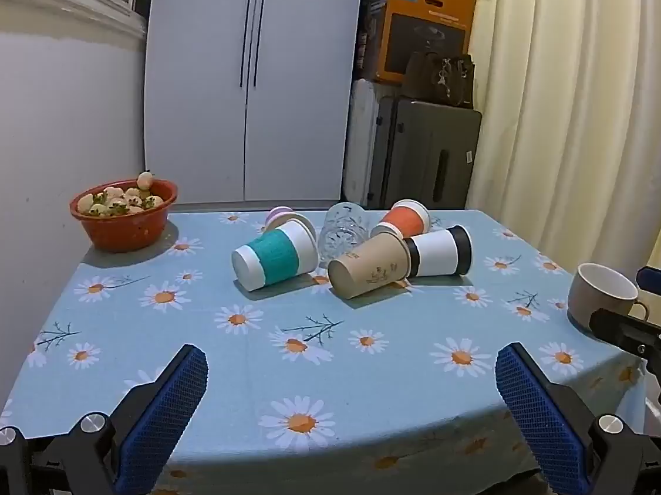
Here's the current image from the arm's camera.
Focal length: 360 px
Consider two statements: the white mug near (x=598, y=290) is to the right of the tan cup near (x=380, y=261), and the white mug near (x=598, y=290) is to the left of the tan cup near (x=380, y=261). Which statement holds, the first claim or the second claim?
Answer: The first claim
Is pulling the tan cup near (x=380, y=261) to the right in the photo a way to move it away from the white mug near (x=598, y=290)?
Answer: No
